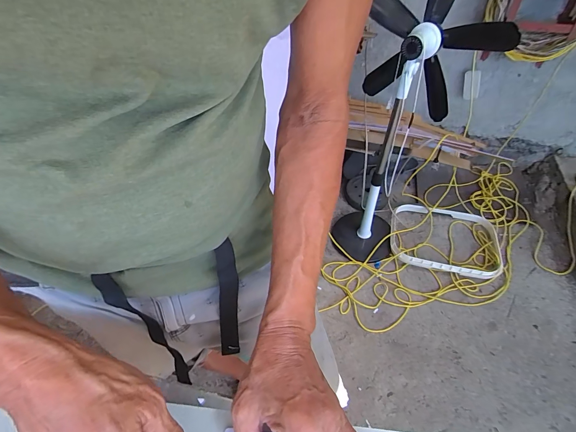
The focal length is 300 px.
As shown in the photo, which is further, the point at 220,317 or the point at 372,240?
the point at 372,240

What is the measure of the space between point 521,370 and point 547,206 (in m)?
0.793

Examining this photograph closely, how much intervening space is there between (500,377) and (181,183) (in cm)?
120.8

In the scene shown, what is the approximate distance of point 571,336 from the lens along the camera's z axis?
1.032m

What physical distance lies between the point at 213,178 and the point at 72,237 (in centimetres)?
11.3

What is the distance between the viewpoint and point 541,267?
1237mm

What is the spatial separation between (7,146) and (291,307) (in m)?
0.233

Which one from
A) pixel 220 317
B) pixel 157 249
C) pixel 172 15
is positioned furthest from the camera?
pixel 220 317

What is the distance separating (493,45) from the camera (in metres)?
0.773

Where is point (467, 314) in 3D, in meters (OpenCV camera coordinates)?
(0.674, 0.369, 1.095)

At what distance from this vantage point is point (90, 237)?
0.240 metres

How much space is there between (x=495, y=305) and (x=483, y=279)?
10.8cm

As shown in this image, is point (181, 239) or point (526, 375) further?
point (526, 375)

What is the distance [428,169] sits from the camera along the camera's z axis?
4.708ft

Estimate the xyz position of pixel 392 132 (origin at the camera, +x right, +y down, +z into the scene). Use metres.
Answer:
(0.325, -0.257, 0.922)

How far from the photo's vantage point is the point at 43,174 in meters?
0.204

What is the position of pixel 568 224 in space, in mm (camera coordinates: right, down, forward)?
(1169, 35, 1199)

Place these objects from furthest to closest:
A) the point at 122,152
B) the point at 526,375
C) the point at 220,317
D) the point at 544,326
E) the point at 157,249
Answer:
the point at 544,326 > the point at 526,375 > the point at 220,317 > the point at 157,249 > the point at 122,152

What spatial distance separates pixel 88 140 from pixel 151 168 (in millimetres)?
42

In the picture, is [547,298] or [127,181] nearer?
[127,181]

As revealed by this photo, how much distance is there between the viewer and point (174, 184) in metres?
0.240

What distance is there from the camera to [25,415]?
0.187m

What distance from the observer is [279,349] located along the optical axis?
0.853 feet
